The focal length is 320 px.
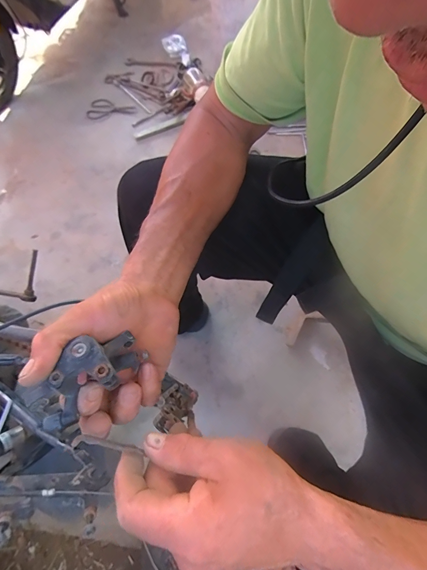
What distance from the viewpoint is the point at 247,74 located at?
306mm

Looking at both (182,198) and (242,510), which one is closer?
(242,510)

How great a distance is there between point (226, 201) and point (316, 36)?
16.8 cm

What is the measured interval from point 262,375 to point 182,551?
2.100 feet

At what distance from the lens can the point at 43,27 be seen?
1263mm

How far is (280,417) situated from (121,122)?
116.5 centimetres

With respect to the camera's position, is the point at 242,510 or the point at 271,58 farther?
the point at 271,58

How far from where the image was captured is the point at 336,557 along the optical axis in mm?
196

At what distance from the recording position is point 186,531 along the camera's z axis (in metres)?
0.182

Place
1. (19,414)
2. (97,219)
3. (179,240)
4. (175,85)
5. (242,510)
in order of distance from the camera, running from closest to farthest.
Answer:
(242,510) < (179,240) < (19,414) < (97,219) < (175,85)

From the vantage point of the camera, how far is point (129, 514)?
0.191 metres

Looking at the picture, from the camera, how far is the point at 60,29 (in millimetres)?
1550

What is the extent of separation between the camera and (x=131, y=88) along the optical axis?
4.308 ft

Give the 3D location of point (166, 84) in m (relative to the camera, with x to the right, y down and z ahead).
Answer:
(-0.191, -0.818, 1.303)

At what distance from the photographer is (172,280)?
0.304 meters

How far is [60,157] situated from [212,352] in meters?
0.894

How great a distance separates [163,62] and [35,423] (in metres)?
1.495

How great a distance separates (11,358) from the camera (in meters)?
0.323

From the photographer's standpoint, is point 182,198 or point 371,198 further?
point 182,198

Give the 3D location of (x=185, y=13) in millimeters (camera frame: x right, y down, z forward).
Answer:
(-135, -1300, 1530)

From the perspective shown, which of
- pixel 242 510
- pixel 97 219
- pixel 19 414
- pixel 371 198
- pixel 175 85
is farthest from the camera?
pixel 175 85

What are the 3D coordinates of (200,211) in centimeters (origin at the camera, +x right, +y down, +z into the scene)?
(-1.4, -7.8, 33.7)

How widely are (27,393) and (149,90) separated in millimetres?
1229
